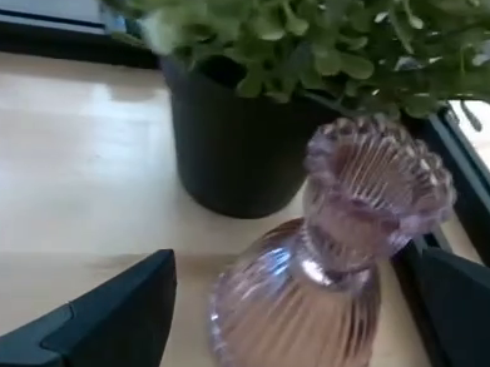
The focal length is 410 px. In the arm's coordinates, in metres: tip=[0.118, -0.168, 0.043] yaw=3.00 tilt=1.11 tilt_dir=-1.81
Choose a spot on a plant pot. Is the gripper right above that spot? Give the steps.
Plant pot: pixel (234, 142)
Going straight down, the gripper lands at: (284, 324)
Gap right in the picture ≈ -0.021 m
Gap up in the picture ≈ 0.069 m
Picture right, in the arm's axes = (cos(yaw), sin(yaw)) = (cos(3.00), sin(3.00)) = (-0.990, 0.141)
Picture up, in the arm's axes = (-sin(yaw), cos(yaw)) = (-0.141, -0.990)
Move = gap right · picture right + gap up · picture up = -0.021 · (-0.990, 0.141) + 0.069 · (-0.141, -0.990) = (0.011, -0.071) m
New position = tip + move = (0.118, -0.168) + (0.011, -0.071) = (0.129, -0.239) m
Distance to move = √(0.011² + (-0.071)²) = 0.072 m
Lined up (within 0.02 m)? 0.072 ≥ 0.02, so no
